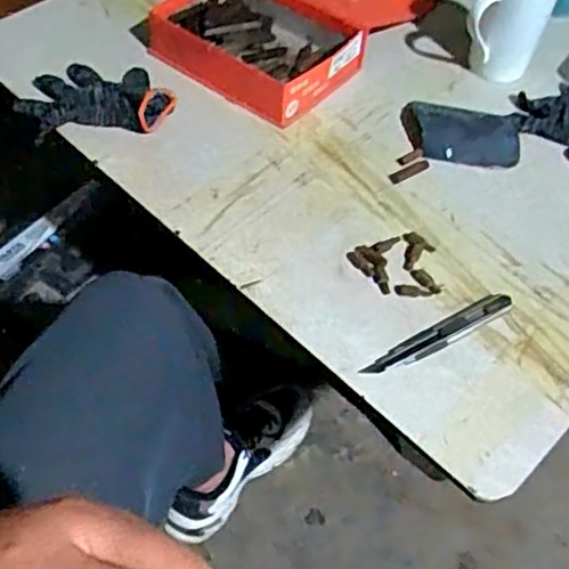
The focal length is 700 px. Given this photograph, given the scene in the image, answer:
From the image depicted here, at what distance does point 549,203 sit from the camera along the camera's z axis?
28.25 inches

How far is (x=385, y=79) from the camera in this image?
2.709ft

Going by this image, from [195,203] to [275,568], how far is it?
1.681ft

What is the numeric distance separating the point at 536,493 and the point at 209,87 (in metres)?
0.70

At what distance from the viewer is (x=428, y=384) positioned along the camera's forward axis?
0.58 m

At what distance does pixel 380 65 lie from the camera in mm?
841

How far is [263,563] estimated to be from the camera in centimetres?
91.6

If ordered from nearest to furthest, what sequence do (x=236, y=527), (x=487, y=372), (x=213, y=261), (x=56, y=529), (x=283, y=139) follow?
(x=56, y=529), (x=487, y=372), (x=213, y=261), (x=283, y=139), (x=236, y=527)

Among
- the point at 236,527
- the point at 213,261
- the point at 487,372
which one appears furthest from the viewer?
the point at 236,527

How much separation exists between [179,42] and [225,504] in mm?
579

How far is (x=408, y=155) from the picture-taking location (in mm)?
744

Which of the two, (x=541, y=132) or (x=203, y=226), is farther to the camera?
(x=541, y=132)

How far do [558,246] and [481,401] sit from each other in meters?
0.20

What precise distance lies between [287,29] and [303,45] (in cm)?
2.8

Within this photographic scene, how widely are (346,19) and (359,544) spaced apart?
67.7 centimetres

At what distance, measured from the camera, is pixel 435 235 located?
0.68 meters

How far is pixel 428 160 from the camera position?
740 mm

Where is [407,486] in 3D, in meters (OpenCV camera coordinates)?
(0.175, 0.286, 0.979)

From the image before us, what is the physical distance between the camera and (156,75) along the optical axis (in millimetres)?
797

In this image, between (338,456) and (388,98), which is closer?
(388,98)

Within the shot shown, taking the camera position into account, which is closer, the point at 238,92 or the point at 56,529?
the point at 56,529

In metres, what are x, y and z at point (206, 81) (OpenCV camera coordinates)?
(-0.087, -0.227, 0.785)

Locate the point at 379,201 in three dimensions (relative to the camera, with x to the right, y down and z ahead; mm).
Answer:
(95, -84, 703)
